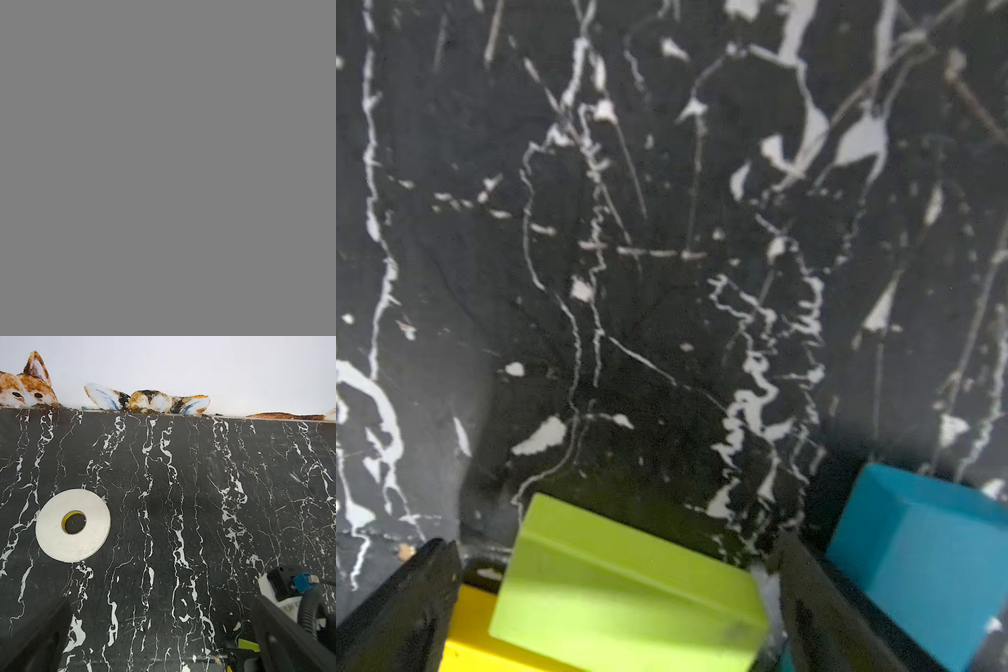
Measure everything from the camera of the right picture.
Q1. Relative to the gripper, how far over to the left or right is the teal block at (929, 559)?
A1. Right 6.1 centimetres

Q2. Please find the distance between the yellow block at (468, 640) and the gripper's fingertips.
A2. 4.2 centimetres

